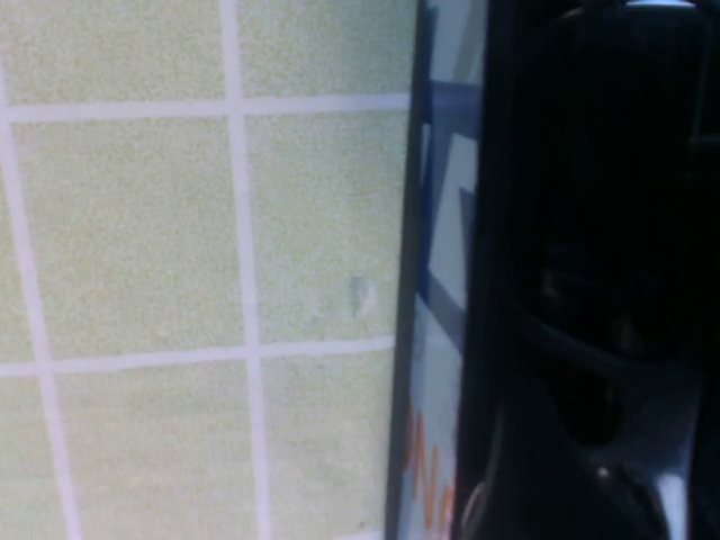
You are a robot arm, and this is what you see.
Query: Between the spot at column 237, row 143 and the spot at column 296, row 500, which is further from where the shot was taken? Reply in plain English.
Result: Farther: the spot at column 296, row 500
Query: Where along the depth axis is the spot at column 147, row 123, counting from the camera? Reply in plain English.
Result: Looks like 14.3 cm.
Query: How far does the spot at column 186, row 453 lie from the point of view of this shot? Reply in plain English.
Result: The camera is 16.3 cm from the spot at column 186, row 453.
